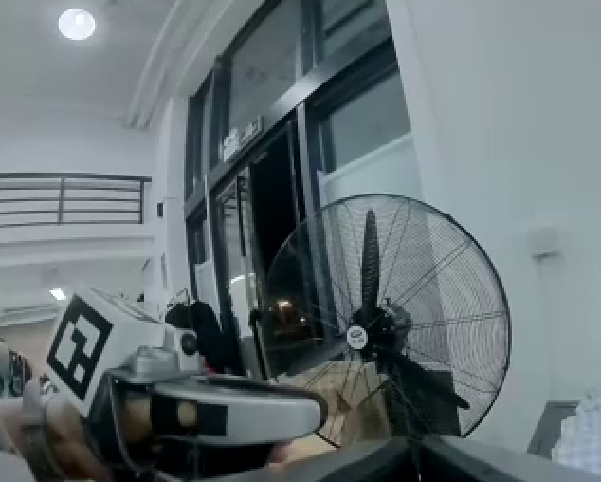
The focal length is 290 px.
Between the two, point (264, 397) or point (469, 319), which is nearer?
point (264, 397)

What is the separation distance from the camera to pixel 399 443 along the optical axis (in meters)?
0.083

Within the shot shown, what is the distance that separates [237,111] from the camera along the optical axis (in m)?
3.303

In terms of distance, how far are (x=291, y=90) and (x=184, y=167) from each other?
260.1 cm

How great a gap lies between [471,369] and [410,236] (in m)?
0.391

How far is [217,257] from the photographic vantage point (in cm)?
318.3

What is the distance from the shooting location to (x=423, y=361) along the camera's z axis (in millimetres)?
681

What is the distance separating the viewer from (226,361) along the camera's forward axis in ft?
9.204

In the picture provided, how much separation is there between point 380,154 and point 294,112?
0.870 meters

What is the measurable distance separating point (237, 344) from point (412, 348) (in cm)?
244.9

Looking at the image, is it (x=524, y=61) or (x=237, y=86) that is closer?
(x=524, y=61)

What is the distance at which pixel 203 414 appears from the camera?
14.7cm

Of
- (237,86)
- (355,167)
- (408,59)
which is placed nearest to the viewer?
(408,59)

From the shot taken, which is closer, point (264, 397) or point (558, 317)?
point (264, 397)

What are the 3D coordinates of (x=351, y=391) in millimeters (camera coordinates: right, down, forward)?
(189, 653, 1133)

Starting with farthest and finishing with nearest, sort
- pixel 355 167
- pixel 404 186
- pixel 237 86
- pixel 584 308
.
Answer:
pixel 237 86 > pixel 355 167 > pixel 404 186 > pixel 584 308

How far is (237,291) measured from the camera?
111.72 inches

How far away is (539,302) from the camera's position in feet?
2.023

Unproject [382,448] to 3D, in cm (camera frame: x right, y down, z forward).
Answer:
(2.3, 7.2, 8.0)

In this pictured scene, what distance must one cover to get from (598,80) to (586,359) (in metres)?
0.854

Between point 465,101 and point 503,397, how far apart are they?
3.446 feet

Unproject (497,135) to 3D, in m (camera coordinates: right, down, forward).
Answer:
(0.592, -0.376, 0.769)

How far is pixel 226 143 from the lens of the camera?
2990mm
